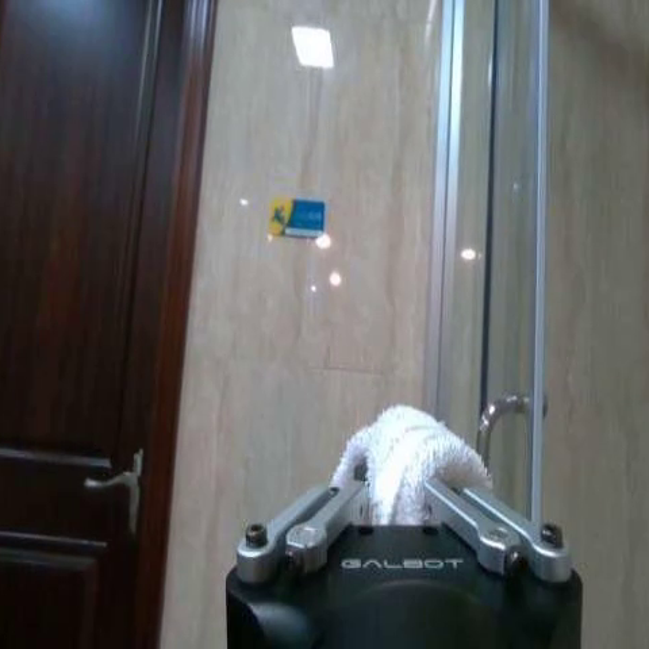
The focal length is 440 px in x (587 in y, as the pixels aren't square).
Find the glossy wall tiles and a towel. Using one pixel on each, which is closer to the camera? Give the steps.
Glossy wall tiles: pixel (314, 49), depth ≈ 97.9 cm
Towel: pixel (402, 459), depth ≈ 16.3 cm
Depths: 16.3 < 97.9
Closer: towel
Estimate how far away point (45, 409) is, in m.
1.02
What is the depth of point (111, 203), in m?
1.06
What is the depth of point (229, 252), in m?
0.94
